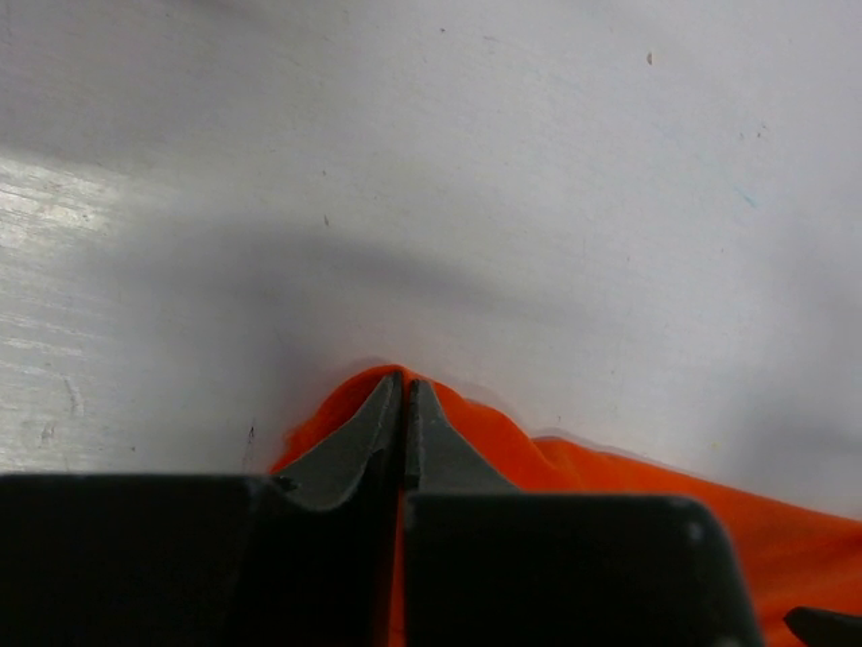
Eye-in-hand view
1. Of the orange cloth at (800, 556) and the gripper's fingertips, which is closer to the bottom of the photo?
the orange cloth at (800, 556)
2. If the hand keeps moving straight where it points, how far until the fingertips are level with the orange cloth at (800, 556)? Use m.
approx. 0.009m
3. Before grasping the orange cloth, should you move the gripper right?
yep
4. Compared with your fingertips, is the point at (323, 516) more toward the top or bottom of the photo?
bottom
